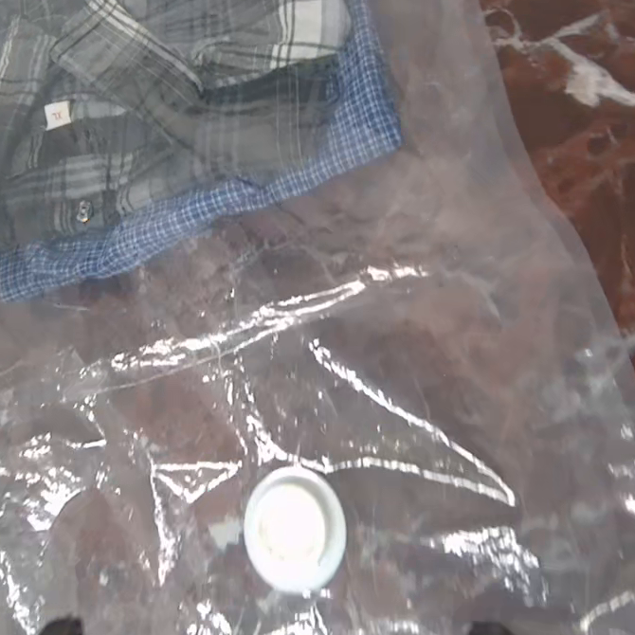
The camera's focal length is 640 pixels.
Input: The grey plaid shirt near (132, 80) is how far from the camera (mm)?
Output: about 413 millimeters
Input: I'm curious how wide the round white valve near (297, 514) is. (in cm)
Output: about 5.2 centimeters
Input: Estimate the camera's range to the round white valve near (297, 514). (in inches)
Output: about 12.9 inches
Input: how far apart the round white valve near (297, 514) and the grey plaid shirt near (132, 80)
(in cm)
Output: about 26.8 centimeters
